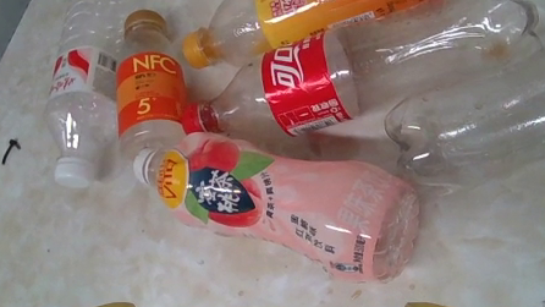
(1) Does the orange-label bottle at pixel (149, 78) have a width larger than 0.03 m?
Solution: Yes
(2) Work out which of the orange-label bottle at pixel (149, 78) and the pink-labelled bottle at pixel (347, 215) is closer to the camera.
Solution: The pink-labelled bottle
